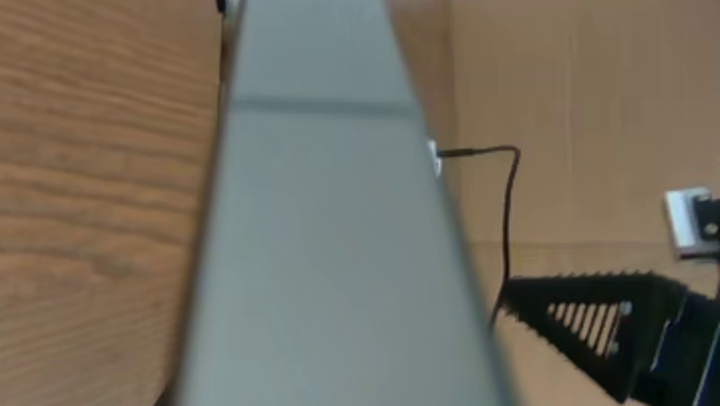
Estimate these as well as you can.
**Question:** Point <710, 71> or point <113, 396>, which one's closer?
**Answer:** point <113, 396>

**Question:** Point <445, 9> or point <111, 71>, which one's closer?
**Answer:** point <111, 71>

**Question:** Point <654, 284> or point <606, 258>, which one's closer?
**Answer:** point <654, 284>

